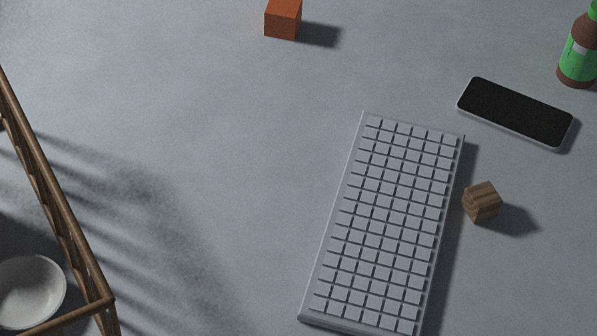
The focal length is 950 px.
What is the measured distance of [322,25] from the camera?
128.4 cm

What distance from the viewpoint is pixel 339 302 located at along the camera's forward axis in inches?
39.49

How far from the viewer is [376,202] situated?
1.09 m

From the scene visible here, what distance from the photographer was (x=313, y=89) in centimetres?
121.2

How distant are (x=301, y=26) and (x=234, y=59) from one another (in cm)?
11.0

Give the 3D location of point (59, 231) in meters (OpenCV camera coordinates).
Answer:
(-0.262, 0.069, 1.038)

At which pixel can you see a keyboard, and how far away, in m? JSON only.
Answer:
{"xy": [384, 230], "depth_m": 1.066}

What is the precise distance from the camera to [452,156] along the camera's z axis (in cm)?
113.2

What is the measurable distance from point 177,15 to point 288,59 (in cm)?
17.0

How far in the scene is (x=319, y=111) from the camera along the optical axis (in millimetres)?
1189

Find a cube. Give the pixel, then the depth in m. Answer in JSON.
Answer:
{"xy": [282, 19], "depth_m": 1.235}

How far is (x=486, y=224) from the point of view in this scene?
1.09m

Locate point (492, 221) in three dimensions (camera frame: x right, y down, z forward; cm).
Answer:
(22.5, 6.1, 109.8)

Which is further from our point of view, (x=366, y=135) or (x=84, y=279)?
(x=366, y=135)

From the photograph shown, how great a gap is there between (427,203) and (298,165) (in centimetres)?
16.1

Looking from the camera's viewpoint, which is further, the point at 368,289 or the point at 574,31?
the point at 574,31

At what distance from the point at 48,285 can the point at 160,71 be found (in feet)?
1.10

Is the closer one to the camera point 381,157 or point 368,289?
point 368,289

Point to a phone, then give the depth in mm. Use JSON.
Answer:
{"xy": [514, 113], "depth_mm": 1191}

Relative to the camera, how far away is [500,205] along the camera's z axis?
1.08 m
